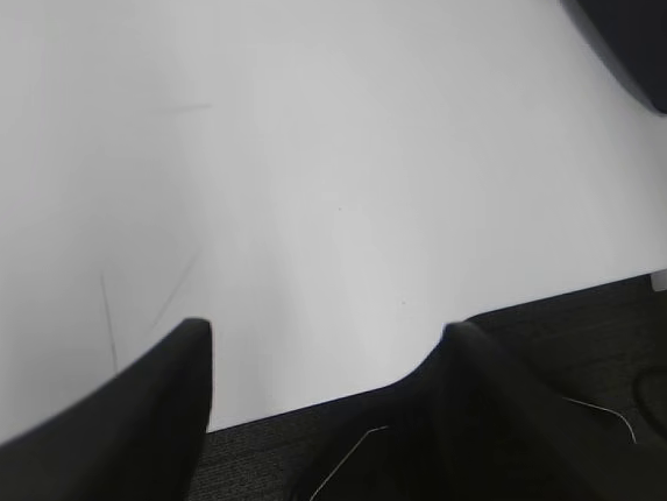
farther-by pixel x=80, y=226 vs pixel x=647, y=496 ... 0.198 m
closest to lens, pixel x=164, y=8 or pixel x=462, y=332 ... Pixel x=462, y=332
deeper object, pixel x=644, y=334 vs pixel x=4, y=173 ... Pixel x=644, y=334
pixel x=446, y=379 camera distance ... 0.114 m
